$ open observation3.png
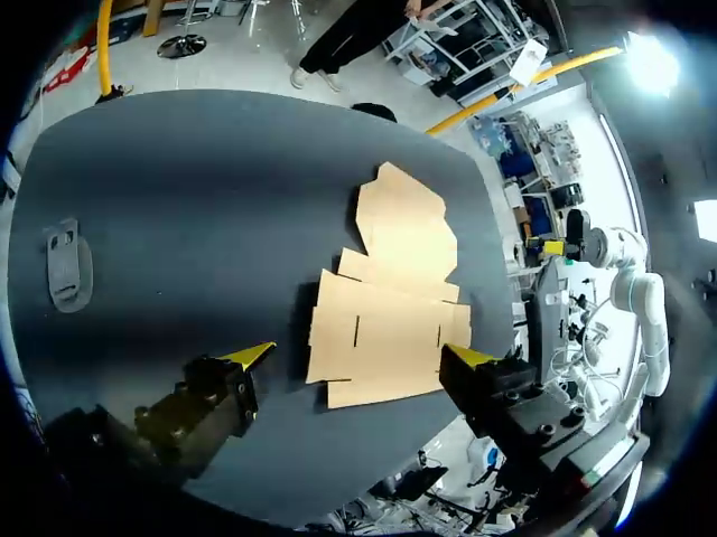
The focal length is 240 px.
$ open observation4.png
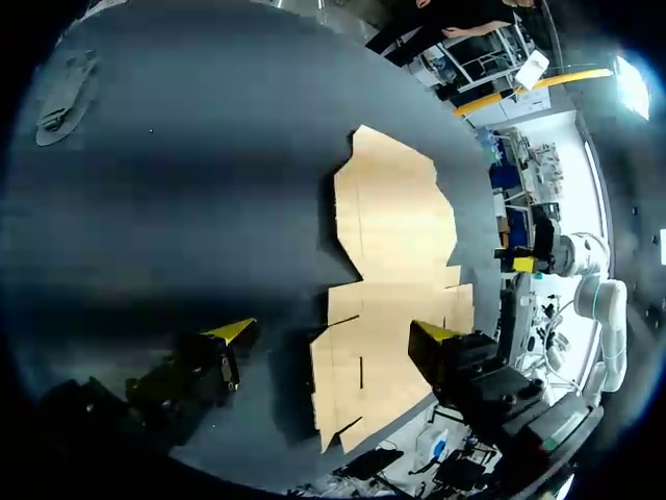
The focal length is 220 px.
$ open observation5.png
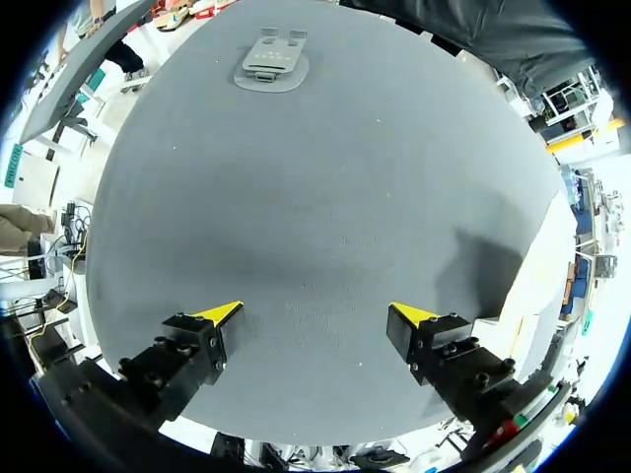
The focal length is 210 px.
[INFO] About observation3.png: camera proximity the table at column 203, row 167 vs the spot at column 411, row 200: the table at column 203, row 167
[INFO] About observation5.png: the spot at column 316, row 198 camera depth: 18.1 cm
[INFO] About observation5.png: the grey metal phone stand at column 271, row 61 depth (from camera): 16.5 cm
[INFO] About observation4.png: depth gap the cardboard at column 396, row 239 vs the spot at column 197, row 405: 21.4 cm
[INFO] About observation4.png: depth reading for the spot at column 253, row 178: 16.6 cm
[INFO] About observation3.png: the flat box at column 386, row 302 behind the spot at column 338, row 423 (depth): 8.0 cm
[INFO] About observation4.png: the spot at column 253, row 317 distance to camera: 15.7 cm
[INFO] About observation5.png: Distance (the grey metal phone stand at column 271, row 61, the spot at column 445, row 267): 29.4 cm
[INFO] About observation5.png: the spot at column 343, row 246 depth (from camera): 18.1 cm
